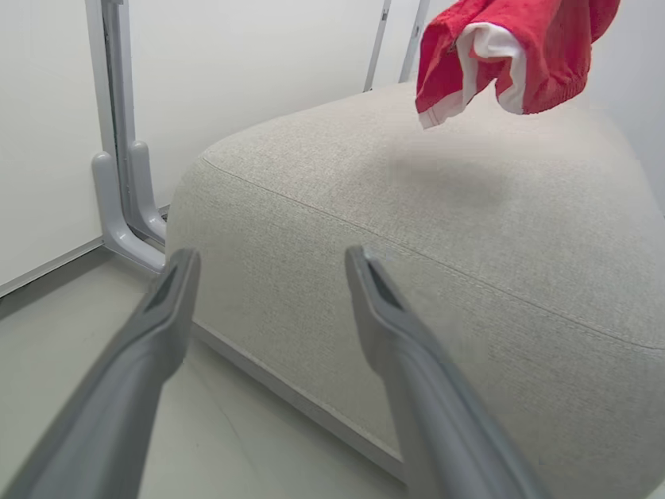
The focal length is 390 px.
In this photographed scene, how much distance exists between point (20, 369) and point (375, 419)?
515 mm

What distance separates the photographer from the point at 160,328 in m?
0.074

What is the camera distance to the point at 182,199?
45.9 cm

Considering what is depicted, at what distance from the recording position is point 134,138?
0.663 m

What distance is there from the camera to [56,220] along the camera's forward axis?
583 millimetres

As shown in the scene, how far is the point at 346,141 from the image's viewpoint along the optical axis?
18.77 inches

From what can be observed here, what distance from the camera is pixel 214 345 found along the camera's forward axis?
0.558m

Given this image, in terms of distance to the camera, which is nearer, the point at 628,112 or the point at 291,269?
the point at 291,269

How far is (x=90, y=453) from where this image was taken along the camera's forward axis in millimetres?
54

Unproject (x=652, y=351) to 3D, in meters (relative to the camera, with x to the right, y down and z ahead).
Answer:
(0.232, 0.074, 0.305)

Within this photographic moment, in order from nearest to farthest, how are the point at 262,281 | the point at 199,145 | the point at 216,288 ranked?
the point at 262,281 → the point at 216,288 → the point at 199,145

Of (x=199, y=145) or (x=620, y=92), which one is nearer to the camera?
(x=199, y=145)

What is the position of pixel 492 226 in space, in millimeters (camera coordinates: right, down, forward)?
(143, -22, 367)

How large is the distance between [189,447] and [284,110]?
0.865 m

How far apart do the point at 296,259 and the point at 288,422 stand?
0.293 meters

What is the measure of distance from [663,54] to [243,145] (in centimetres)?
121.5

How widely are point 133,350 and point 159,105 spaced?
0.737 meters

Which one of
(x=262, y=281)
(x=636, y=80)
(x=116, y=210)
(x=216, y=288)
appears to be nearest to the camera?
(x=262, y=281)

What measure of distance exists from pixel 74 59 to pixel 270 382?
54.2 cm

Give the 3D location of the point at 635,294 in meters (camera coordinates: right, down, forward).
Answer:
(0.238, 0.035, 0.331)

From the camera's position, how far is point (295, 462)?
0.512 m

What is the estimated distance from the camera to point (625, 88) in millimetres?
1132

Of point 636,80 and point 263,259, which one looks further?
point 636,80
